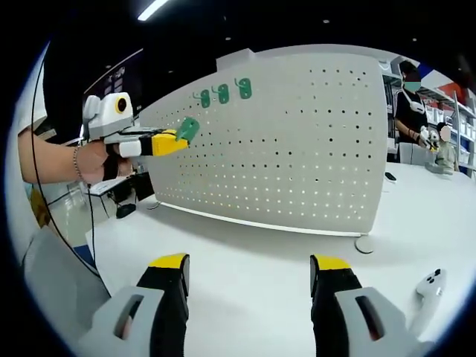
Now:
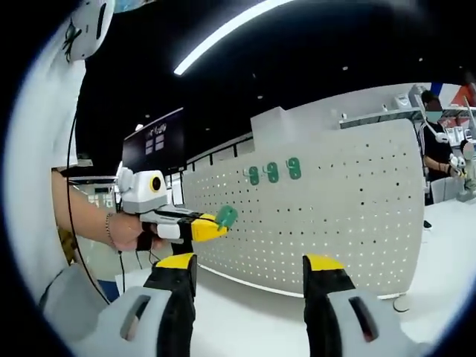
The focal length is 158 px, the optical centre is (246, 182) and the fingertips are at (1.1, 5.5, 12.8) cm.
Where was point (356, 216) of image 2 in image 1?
[310, 151]
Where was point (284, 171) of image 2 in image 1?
[234, 91]
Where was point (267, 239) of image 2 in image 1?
[219, 164]
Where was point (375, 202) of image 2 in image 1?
[332, 139]
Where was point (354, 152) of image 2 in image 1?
[309, 76]
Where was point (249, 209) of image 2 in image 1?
[201, 133]
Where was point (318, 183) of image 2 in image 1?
[269, 103]
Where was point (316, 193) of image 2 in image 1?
[267, 113]
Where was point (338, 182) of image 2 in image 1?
[290, 104]
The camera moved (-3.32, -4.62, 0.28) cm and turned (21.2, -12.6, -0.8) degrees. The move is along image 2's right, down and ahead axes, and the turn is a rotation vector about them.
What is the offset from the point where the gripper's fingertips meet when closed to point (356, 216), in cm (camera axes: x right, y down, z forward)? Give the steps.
Match in image 1: (310, 151)
Lens distortion: too large to triangulate
Estimated depth ≈ 23.6 cm
Right of the camera ≈ 20.4 cm
Down from the camera ≈ 6.3 cm
From the fingertips = (right, down, depth) - fingertips = (20.4, 6.3, 23.6) - (1.1, 5.5, 12.8) = (19.3, 0.8, 10.8) cm
Between the fingers? no
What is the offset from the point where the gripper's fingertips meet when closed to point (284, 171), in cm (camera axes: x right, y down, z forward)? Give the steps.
Match in image 1: (234, 91)
Lens distortion: too large to triangulate
Estimated depth ≈ 32.7 cm
Right of the camera ≈ 8.0 cm
Down from the camera ≈ -2.4 cm
From the fingertips = (right, down, depth) - fingertips = (8.0, -2.4, 32.7) - (1.1, 5.5, 12.8) = (6.9, -7.9, 19.9) cm
Between the fingers? no
